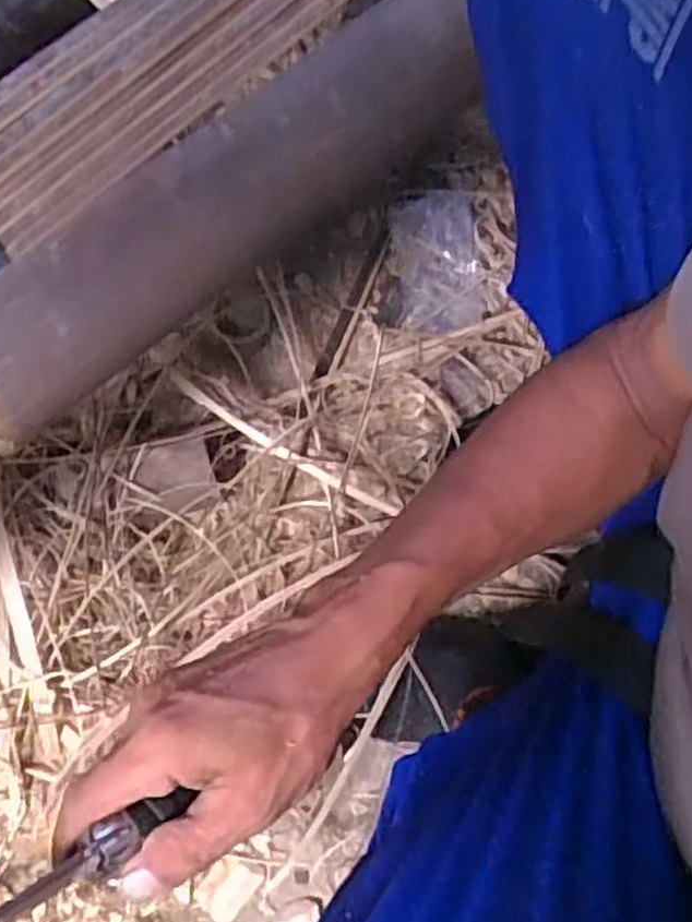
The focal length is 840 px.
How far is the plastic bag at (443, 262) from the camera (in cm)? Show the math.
Edges: (427, 191), (446, 333)
Actual size ~ 14.8 cm
Apparent size = sqrt((446 - 427)**2 + (333 - 191)**2) = 143 px
Distance = focal length * actual size / apparent size = 840 * 14.8 / 143 = 86.9 cm
